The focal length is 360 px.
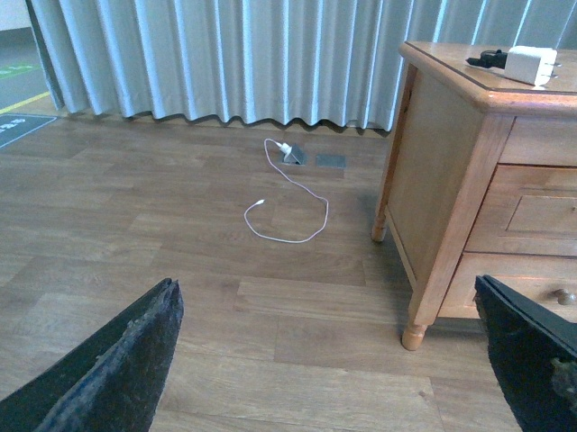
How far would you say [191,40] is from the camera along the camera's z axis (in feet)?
5.16

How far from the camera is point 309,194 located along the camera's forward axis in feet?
4.11

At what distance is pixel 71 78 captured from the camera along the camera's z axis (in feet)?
5.66

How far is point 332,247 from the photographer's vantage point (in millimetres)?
1003

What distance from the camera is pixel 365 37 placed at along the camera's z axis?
154.7 cm

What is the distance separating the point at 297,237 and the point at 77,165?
0.96 m

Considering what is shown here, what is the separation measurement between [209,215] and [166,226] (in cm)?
13.4

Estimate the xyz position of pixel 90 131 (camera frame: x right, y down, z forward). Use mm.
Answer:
(-941, -427, 1702)

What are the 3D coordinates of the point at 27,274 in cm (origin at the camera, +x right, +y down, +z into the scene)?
(-64.4, 13.3, 88.1)

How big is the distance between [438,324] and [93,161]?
1.36 meters

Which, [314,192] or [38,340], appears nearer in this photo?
[38,340]

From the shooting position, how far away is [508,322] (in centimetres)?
8.4

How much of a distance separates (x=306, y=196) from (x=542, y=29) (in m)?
1.23

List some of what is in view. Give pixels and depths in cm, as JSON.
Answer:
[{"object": "wooden nightstand", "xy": [446, 145], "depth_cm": 54.6}, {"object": "boxy white charger", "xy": [532, 63], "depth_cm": 42.6}]

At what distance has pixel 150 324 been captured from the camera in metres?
0.08

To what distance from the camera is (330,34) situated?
155.8 cm

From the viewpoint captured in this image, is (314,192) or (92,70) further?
(92,70)

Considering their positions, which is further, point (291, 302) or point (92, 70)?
point (92, 70)
